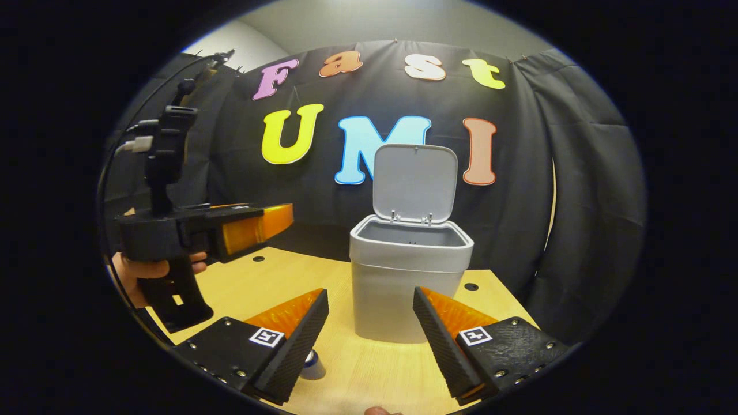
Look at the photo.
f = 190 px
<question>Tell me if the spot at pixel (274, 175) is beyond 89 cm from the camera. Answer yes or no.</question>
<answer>no</answer>
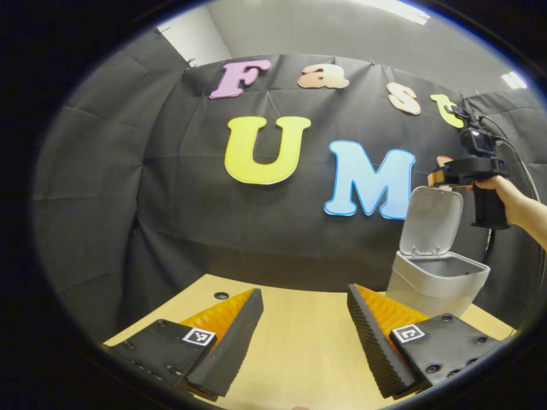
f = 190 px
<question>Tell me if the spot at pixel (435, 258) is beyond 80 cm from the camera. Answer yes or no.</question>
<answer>no</answer>
